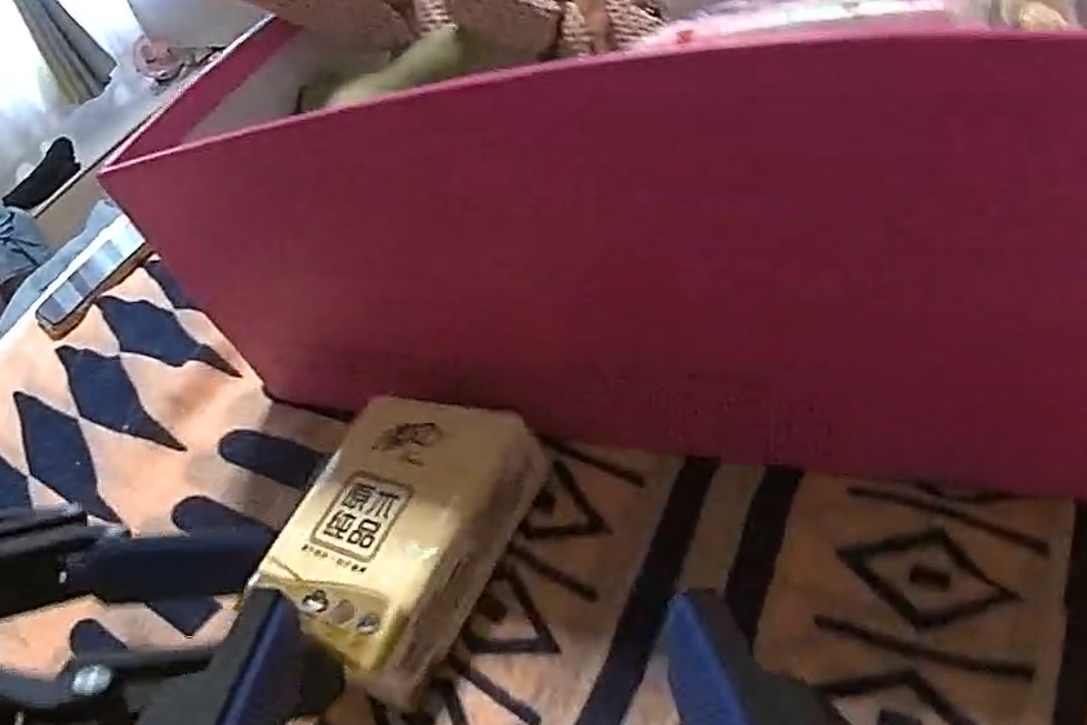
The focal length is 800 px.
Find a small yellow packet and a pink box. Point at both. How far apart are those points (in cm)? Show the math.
Small yellow packet: pixel (408, 520), depth: about 18.0 cm
Pink box: pixel (988, 258), depth: about 10.6 cm
Difference across the image: about 10.9 cm
Depth difference = 18.0 - 10.6 = 7.4 cm
Distance = sqrt(difference across the image^2 + depth difference^2) = sqrt(10.9^2 + 7.4^2) = 13.2 cm
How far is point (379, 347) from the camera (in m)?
0.217
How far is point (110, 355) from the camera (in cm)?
37.2
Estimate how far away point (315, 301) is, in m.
0.213
